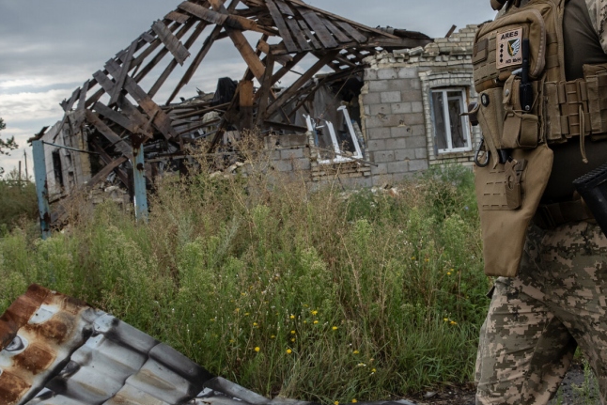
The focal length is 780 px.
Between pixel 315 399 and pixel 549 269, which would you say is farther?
pixel 315 399

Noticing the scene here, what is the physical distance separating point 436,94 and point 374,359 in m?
11.9

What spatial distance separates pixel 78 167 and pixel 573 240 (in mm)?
15006

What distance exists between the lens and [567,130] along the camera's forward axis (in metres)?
2.10

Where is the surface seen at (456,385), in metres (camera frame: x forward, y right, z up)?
(4.59, 0.91, -1.10)

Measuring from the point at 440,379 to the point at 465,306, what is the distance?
805 millimetres

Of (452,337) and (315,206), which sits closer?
(452,337)

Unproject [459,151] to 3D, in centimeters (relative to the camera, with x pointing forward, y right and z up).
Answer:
(1590, 322, 105)

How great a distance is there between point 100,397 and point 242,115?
10804mm

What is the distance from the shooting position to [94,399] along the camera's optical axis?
13.7 ft

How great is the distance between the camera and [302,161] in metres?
15.4

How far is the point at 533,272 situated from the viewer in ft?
7.31

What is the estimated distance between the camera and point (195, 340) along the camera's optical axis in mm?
4721

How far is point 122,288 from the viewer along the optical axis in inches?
212

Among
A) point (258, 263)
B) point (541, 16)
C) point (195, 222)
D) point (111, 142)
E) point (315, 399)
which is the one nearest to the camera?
point (541, 16)

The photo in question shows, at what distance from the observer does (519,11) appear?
7.23ft

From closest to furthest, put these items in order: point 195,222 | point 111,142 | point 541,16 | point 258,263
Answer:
point 541,16 → point 258,263 → point 195,222 → point 111,142

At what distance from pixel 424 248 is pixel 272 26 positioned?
32.8ft

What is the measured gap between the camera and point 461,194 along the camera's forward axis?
8.19m

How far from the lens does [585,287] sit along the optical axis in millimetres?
2090

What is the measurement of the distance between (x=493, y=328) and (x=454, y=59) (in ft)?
46.0

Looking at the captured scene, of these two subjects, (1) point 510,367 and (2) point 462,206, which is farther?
(2) point 462,206

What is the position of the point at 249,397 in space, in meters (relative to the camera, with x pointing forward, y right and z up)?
(4.26, -0.29, -1.06)
